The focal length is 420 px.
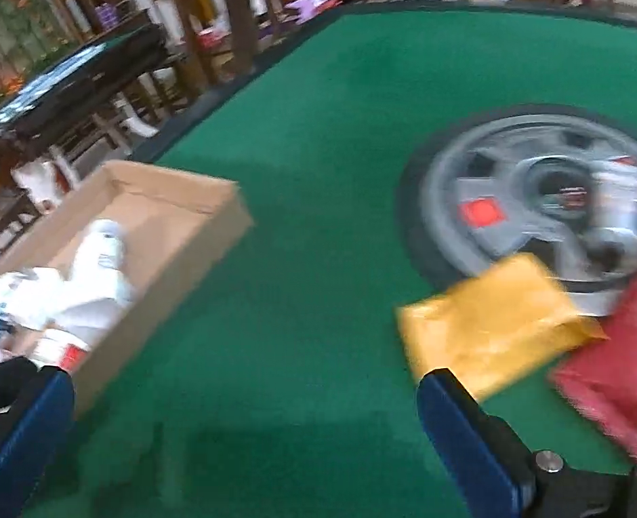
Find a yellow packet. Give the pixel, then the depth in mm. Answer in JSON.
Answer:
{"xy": [488, 323], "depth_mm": 168}

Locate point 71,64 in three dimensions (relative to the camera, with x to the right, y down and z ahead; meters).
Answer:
(-1.114, -0.921, 1.530)

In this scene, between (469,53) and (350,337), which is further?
(469,53)

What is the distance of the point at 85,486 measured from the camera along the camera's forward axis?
182 mm

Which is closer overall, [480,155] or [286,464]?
[286,464]

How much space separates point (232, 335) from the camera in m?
0.237

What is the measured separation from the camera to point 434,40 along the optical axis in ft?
1.507

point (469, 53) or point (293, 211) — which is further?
point (469, 53)

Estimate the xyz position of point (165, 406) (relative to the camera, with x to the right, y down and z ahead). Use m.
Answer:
(-0.083, 0.084, 0.212)

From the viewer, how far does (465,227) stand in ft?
0.799

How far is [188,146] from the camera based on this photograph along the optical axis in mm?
436

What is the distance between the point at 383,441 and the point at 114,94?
179.2 cm

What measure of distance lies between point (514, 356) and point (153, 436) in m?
0.184

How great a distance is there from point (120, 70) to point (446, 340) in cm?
180.6

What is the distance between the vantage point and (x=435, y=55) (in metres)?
0.427

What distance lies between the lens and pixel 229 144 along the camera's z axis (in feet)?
1.333

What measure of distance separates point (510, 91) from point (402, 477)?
333 millimetres

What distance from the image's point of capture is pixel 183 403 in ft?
0.693
